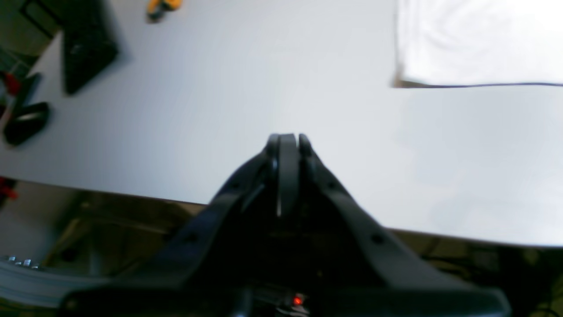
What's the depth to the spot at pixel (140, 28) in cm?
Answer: about 50.4 centimetres
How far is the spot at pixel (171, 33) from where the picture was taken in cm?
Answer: about 45.2 centimetres
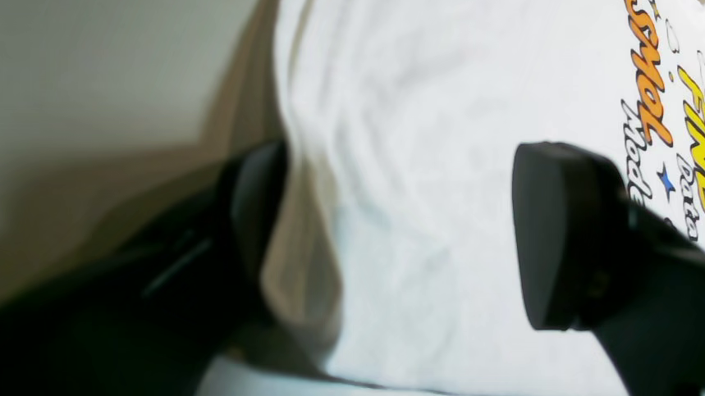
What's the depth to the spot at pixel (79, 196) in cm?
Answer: about 10.2 centimetres
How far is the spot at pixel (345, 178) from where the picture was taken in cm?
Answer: about 14.0 centimetres
